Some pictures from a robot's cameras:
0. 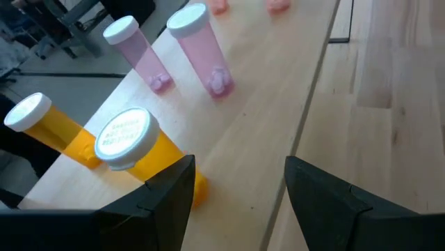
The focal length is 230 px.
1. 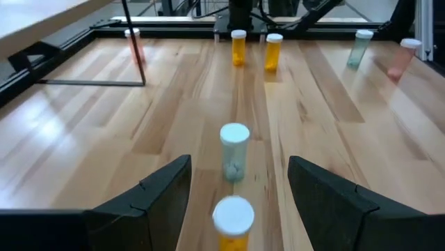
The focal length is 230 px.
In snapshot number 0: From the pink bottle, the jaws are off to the right as seen in the photo.
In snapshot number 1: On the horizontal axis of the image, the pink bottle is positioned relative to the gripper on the right.
